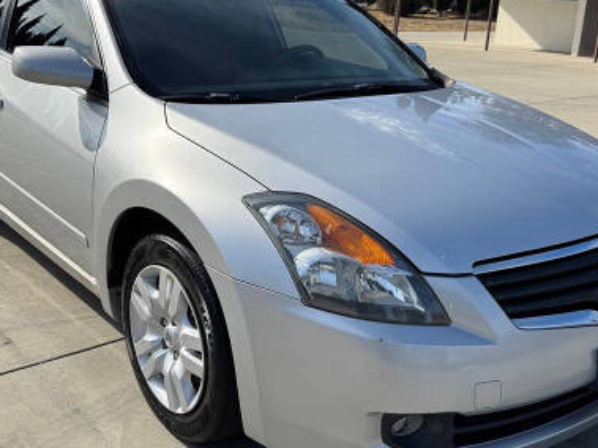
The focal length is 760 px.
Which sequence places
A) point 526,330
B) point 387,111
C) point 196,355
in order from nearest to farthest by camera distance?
1. point 526,330
2. point 196,355
3. point 387,111

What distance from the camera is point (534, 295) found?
81.5 inches

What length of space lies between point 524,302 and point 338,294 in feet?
1.66

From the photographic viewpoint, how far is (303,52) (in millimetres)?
3389

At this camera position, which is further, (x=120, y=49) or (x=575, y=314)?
(x=120, y=49)

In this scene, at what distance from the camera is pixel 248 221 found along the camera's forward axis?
215 centimetres

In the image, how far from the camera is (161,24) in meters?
3.06

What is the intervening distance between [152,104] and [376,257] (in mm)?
1086

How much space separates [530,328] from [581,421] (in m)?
0.39

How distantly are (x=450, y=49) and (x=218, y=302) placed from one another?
60.8 ft

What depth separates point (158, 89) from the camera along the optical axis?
276 cm

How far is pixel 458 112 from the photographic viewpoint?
118 inches

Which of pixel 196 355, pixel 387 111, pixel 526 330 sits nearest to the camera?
pixel 526 330

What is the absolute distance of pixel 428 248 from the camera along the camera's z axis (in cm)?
203

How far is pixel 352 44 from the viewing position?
12.0 feet

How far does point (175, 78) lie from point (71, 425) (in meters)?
1.30

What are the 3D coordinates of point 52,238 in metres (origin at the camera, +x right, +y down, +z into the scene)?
(-1.05, 0.06, 3.25)

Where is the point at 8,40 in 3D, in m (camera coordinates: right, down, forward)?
(-1.38, -0.87, 3.62)

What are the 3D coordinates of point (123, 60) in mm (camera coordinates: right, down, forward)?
(-654, -610, 2850)

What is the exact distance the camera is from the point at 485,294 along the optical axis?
200 centimetres

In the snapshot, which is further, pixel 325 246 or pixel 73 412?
pixel 73 412

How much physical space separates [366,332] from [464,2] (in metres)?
37.4

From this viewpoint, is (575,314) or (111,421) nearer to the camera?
(575,314)
